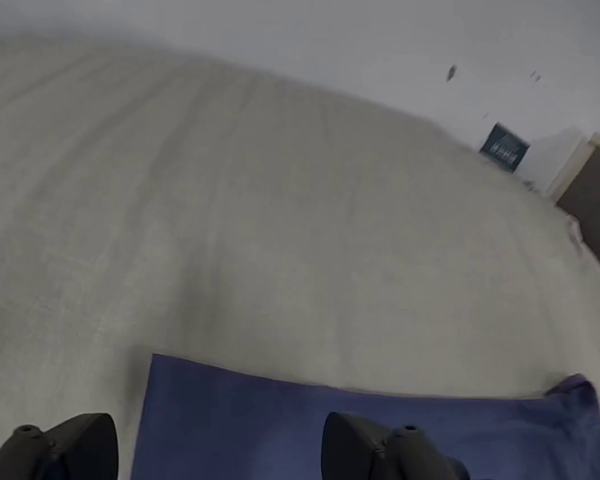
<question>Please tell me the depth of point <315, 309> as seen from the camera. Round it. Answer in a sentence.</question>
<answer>The scene depth at point <315, 309> is 10 inches.</answer>
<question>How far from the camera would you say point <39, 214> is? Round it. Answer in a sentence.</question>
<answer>In this image, the depth of point <39, 214> is roughly 8 inches.</answer>
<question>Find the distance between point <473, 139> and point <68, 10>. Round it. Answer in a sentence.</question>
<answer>A straight line from point <473, 139> to point <68, 10> would be 50 inches long.</answer>
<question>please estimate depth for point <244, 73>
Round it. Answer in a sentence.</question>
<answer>From the look of it, point <244, 73> is 26 inches from the camera.</answer>
